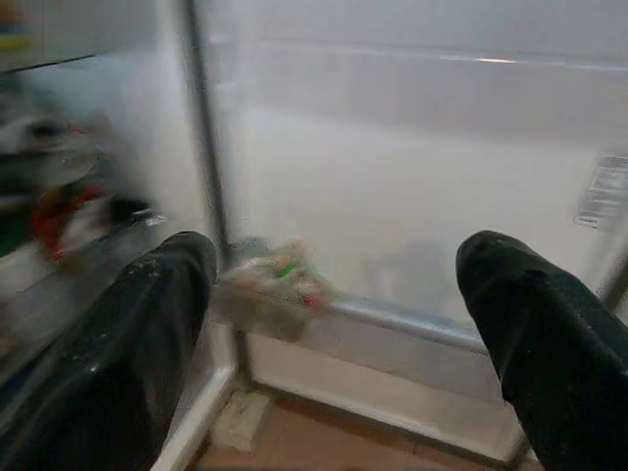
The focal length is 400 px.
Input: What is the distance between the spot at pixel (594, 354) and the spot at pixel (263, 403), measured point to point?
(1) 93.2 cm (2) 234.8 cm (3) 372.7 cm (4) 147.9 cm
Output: (1)
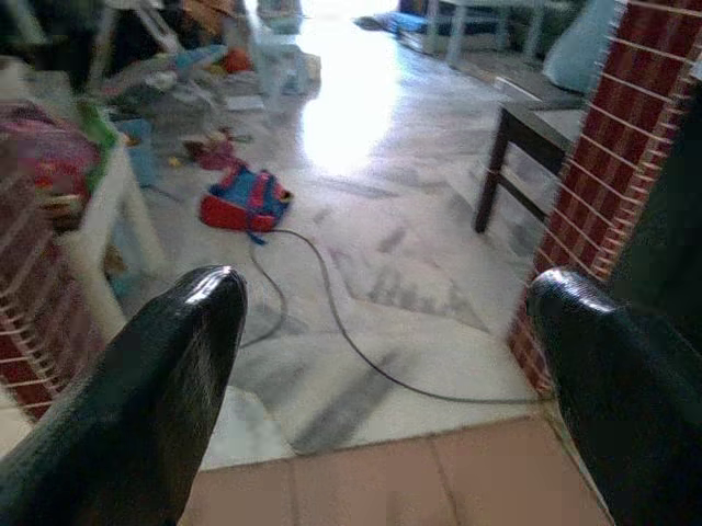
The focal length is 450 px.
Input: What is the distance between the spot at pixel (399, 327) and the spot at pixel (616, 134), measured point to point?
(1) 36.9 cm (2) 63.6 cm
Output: (2)
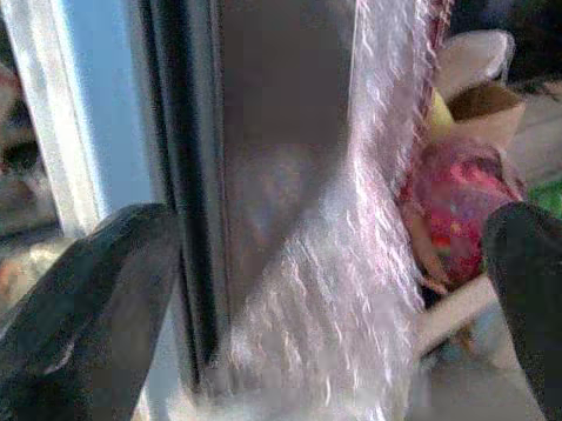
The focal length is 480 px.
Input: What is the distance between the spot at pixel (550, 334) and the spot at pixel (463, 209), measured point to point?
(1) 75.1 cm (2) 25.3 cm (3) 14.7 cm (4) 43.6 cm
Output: (1)
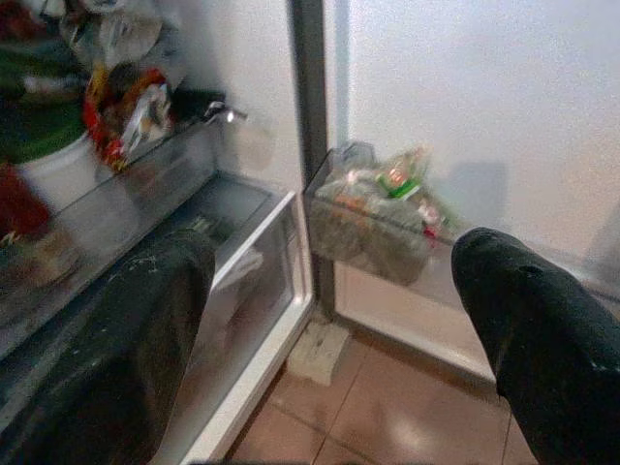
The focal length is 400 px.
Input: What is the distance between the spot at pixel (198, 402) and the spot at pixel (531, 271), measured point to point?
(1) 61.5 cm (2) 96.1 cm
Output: (1)
